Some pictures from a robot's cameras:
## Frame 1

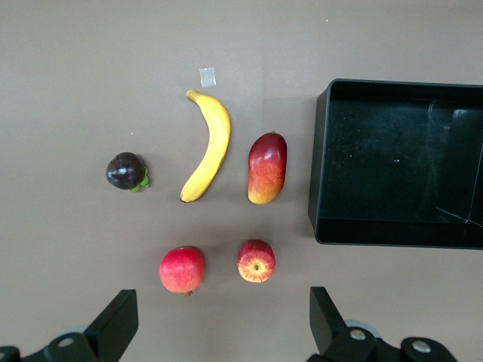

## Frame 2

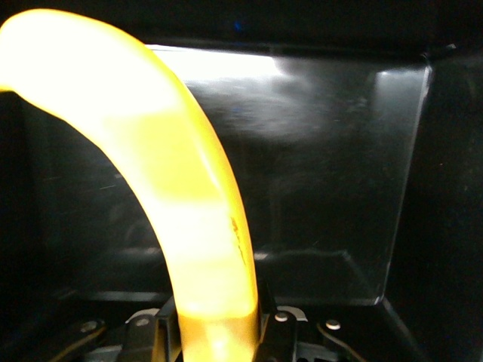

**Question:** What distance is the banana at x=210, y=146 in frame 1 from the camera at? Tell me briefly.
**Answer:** Roughly 48.4cm.

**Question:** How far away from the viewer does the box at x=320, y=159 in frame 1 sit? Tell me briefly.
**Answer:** The depth is 44.0cm.

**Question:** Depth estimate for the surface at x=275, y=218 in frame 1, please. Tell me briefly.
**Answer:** Approximately 53.8cm.

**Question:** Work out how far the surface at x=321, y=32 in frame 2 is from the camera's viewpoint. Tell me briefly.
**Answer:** 19.3cm.

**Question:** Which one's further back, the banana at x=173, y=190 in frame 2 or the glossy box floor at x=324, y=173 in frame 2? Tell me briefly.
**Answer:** The glossy box floor, it's more distant.

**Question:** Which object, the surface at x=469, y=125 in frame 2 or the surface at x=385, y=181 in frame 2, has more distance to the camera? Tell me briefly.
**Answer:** The surface at x=385, y=181 in frame 2, it's more distant.

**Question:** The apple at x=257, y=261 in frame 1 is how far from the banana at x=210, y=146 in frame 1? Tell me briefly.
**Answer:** roughly 20.7cm

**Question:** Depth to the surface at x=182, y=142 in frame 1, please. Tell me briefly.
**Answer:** Estimated at 51.1cm.

